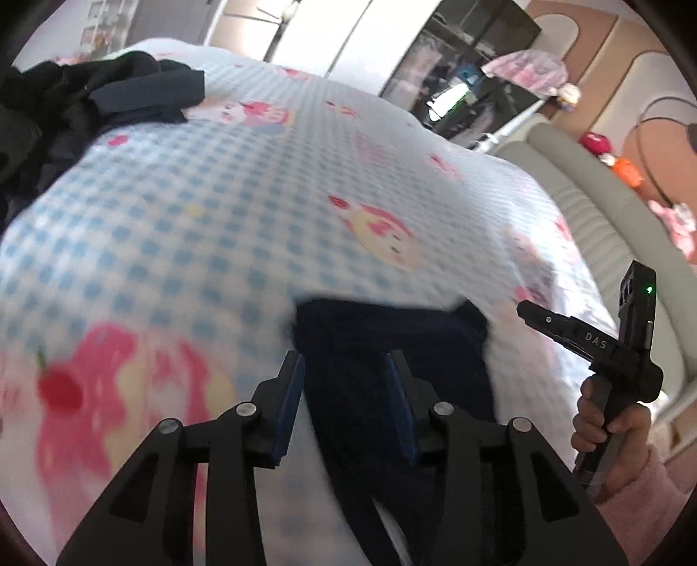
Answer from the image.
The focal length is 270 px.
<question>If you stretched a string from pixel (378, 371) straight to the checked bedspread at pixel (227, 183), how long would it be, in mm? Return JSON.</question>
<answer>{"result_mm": 241}</answer>
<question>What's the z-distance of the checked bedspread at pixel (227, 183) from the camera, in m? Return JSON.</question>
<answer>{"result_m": 0.256}</answer>
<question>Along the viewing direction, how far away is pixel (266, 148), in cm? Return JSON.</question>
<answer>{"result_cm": 34.3}</answer>
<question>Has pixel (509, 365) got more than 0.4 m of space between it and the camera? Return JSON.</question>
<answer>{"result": false}</answer>
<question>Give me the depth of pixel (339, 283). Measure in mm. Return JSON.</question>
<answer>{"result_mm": 236}</answer>
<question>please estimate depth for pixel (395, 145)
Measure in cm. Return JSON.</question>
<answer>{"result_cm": 64.5}</answer>
